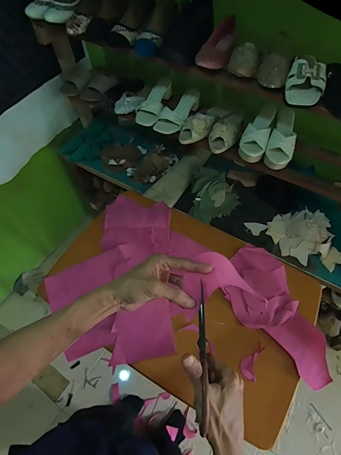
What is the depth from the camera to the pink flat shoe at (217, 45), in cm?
75.5
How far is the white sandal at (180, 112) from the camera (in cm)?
98.9
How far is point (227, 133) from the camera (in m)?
0.904
